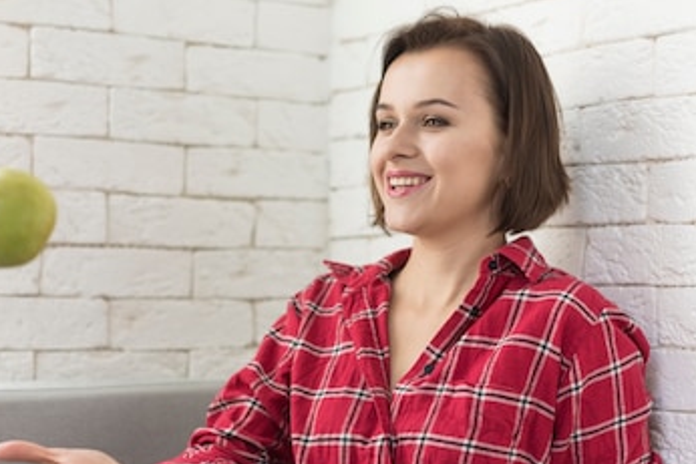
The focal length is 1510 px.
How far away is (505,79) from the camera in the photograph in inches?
80.0

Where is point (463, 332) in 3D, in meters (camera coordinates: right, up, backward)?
(0.15, -0.13, -1.97)

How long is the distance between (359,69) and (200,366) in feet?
1.91

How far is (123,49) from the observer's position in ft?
8.17

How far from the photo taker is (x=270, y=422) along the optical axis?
2083 millimetres

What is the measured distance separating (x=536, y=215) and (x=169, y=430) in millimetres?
640

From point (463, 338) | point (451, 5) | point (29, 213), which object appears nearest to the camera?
point (29, 213)

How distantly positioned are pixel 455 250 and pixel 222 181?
2.14ft

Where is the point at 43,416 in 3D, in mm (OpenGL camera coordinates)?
(-428, -260, -2110)

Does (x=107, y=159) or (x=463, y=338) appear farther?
(x=107, y=159)

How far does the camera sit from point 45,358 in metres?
2.41

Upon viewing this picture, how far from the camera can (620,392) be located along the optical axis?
6.13ft

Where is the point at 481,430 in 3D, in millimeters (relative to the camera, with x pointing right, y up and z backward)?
(166, -247, -1861)

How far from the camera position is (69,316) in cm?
244

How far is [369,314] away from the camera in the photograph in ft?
6.74

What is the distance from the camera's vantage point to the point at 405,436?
191cm

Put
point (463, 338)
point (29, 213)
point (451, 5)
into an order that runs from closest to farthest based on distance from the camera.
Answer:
point (29, 213), point (463, 338), point (451, 5)

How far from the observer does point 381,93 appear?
7.03 feet

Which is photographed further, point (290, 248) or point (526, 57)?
point (290, 248)

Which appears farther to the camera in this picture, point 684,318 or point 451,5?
point 451,5

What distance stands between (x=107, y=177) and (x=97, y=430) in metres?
0.49

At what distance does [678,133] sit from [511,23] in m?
0.38

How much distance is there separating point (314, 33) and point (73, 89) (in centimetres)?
48
